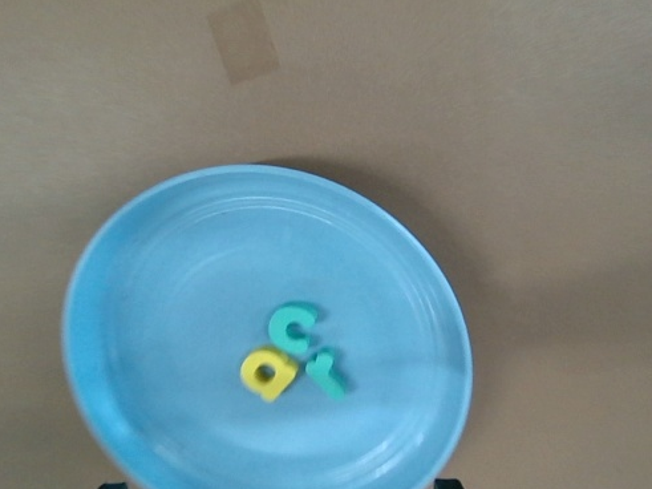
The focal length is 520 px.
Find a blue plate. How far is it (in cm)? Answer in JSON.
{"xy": [129, 372], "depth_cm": 27.2}
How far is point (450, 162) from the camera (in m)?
0.225
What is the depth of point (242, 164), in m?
0.236
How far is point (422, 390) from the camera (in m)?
0.254
